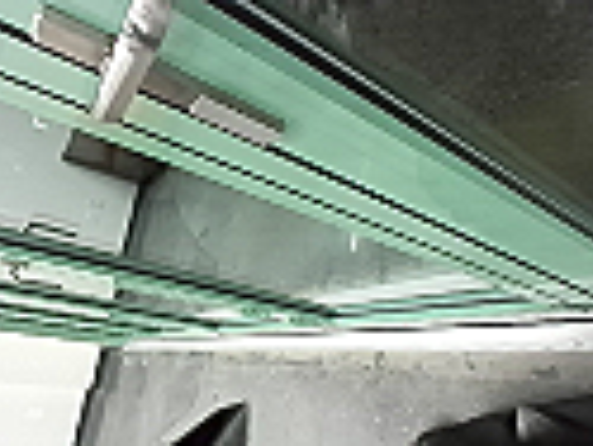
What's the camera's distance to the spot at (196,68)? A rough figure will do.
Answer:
350 mm.
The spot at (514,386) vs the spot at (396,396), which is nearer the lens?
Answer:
The spot at (514,386).
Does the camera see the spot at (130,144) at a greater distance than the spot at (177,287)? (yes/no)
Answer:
No.
